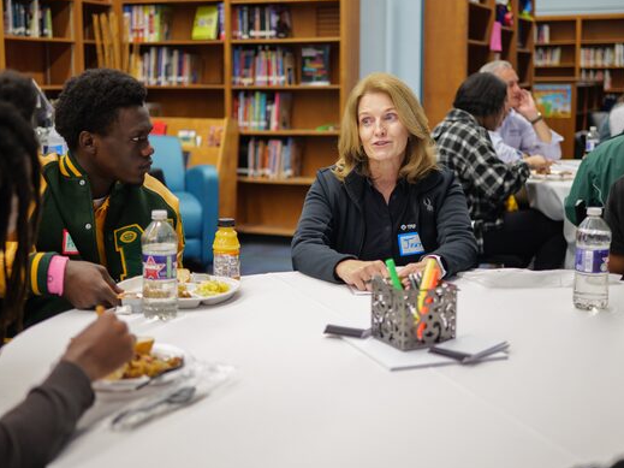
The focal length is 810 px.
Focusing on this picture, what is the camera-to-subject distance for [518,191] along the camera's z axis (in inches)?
171

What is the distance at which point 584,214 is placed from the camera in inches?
147

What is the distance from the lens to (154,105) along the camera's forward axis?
23.8 feet

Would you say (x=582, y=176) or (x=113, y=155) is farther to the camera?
(x=582, y=176)

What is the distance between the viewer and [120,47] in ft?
23.4

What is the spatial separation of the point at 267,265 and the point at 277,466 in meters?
4.75

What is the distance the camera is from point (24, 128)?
126 cm

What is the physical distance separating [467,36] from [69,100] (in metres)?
5.17

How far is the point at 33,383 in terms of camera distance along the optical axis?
1405 millimetres

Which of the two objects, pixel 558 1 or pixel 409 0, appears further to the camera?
pixel 558 1

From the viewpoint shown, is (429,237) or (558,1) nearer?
(429,237)

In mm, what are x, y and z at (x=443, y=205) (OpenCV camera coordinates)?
(422, -93, 2588)

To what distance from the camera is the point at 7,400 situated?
4.36 ft

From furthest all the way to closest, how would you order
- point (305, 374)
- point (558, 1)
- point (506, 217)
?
point (558, 1) → point (506, 217) → point (305, 374)

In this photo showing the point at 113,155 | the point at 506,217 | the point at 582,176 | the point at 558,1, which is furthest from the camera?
the point at 558,1

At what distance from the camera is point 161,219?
2019 mm

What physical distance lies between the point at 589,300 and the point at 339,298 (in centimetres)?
60

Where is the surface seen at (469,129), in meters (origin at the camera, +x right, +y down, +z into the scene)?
(0.81, -0.54, 4.13)

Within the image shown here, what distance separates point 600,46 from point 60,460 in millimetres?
13162

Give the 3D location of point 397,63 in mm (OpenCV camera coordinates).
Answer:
(728, -1455, 6818)

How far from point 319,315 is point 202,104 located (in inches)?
226

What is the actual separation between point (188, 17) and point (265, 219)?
6.38 ft

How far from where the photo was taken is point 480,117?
179 inches
